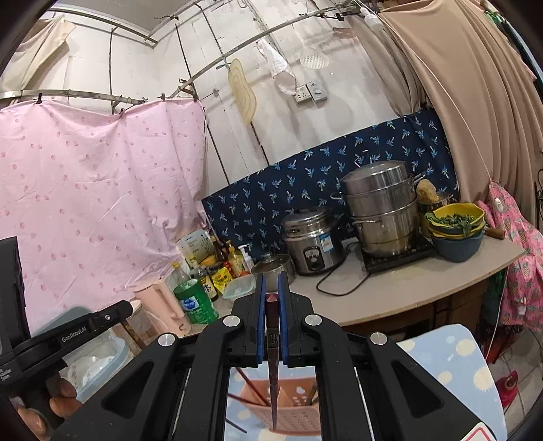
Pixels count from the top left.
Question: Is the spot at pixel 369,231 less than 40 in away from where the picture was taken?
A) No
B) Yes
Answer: B) Yes

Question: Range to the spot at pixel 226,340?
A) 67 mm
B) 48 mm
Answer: A) 67 mm

